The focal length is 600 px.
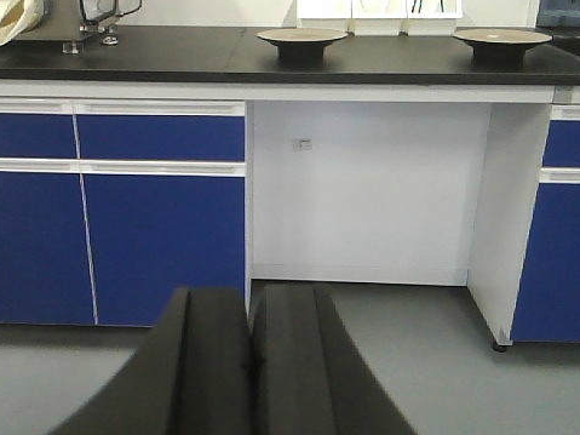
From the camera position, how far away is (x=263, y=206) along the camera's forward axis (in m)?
1.807

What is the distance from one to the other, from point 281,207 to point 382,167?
31.8 centimetres

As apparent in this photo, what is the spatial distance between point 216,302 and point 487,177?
1.702m

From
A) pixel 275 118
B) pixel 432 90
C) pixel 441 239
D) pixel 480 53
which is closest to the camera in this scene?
pixel 432 90

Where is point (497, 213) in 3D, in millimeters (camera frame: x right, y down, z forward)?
(546, -12, 1642)

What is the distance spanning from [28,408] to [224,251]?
572 mm

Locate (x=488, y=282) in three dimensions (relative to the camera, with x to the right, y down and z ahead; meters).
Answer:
(0.543, 0.177, 1.718)

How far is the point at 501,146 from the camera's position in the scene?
1601 millimetres

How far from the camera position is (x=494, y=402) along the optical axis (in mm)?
1484

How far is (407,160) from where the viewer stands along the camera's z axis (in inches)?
68.74

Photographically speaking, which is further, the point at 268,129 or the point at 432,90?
the point at 268,129

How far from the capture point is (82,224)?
4.723ft

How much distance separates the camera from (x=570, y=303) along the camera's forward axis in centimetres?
152.4

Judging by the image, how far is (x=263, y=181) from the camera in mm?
1772

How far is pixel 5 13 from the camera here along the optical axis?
1.315 m

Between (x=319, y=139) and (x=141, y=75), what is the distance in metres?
0.613

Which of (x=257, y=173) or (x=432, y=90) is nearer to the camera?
(x=432, y=90)

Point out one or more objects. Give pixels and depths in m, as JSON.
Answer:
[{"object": "grey floor", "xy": [421, 398], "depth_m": 1.489}]
